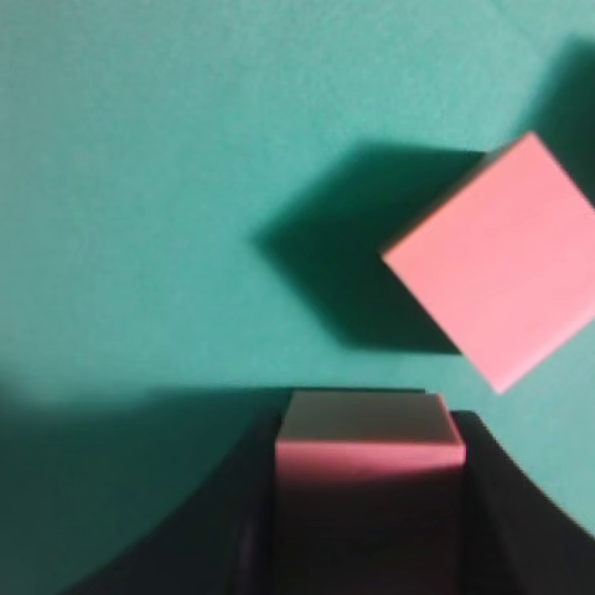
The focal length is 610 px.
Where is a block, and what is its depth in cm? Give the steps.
Position in the image: (512, 263)
Opposite edges: (438, 323), (587, 199)
Size in the image = √((587 - 438)² + (323 - 199)²) = 194 px
Physical size ≈ 3.0 cm
Depth = focal length × physical size / size in the image = 610 × 3.0 / 194 = 9.4 cm
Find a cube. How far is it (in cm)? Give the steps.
Position in the image: (370, 464)
Opposite edges: (276, 492), (459, 494)
Size in the image = √((459 - 276)² + (494 - 492)²) = 183 px
Physical size ≈ 2.9 cm
Depth = focal length × physical size / size in the image = 610 × 2.9 / 183 = 9.7 cm
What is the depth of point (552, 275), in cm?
9.6
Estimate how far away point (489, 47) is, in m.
0.124
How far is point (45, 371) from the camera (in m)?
0.125
